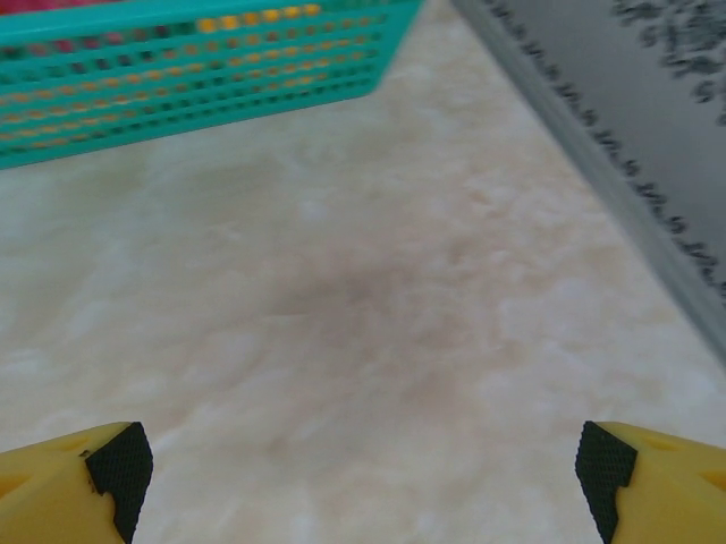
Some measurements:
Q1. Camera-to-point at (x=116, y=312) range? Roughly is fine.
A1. 23 centimeters

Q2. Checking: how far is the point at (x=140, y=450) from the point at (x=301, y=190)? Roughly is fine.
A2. 21 centimeters

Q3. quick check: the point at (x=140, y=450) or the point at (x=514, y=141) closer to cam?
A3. The point at (x=140, y=450)

